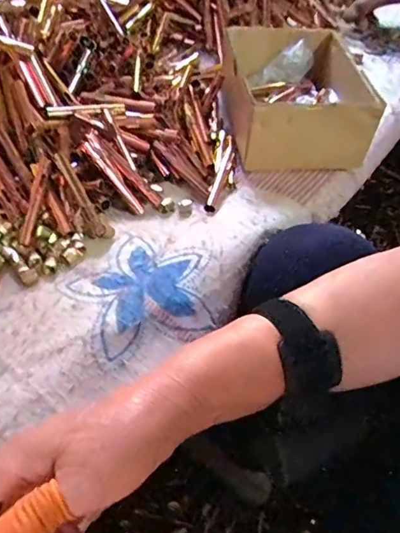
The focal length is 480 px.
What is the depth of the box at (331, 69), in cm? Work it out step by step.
Edge pixels: (222, 106), (387, 106)
Physical size ≈ 18.2 cm
Size in the image = 387 − 222 = 165 px
Depth = focal length × physical size / size in the image = 480 × 18.2 / 165 = 52.9 cm
